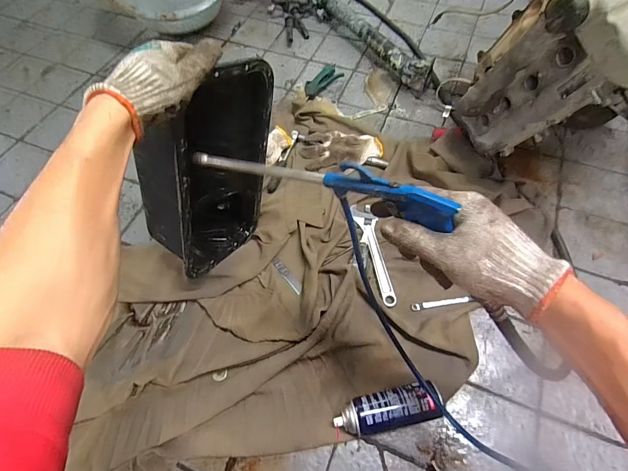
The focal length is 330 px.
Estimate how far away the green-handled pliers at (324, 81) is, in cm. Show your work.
Edges: (308, 98), (342, 72)
True size across the view ≈ 13.0 cm
Apparent size = √((342 − 308)² + (98 − 72)²) = 43 px
Distance = focal length × true size / apparent size = 330 × 13.0 / 43 = 99.8 cm
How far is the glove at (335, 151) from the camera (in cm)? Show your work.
Edges: (299, 154), (381, 142)
True size across the view ≈ 21.6 cm
Apparent size = √((381 − 299)² + (154 − 142)²) = 83 px
Distance = focal length × true size / apparent size = 330 × 21.6 / 83 = 85.9 cm
